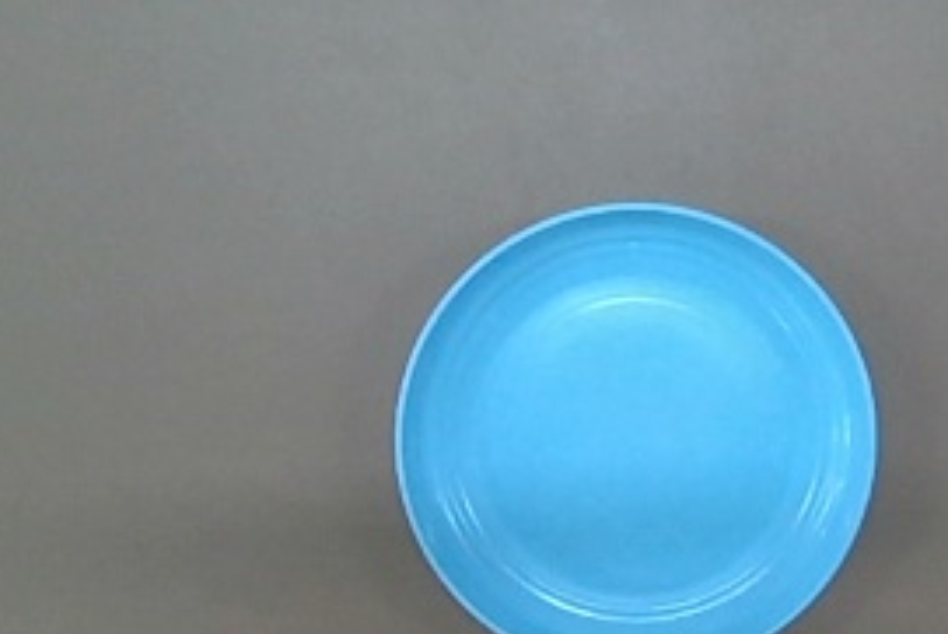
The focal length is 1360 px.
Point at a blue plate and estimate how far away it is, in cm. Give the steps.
Location: (634, 401)
Opposite edges: (467, 608), (804, 271)
Size in pixels = √((804 − 467)² + (608 − 271)²) = 477 px
True size ≈ 19.8 cm
Distance from the camera = focal length × true size / size in pixels = 1360 × 19.8 / 477 = 56.5 cm
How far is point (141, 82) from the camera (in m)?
0.558
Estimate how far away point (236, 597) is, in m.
0.584
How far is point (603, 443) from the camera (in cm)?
57.8
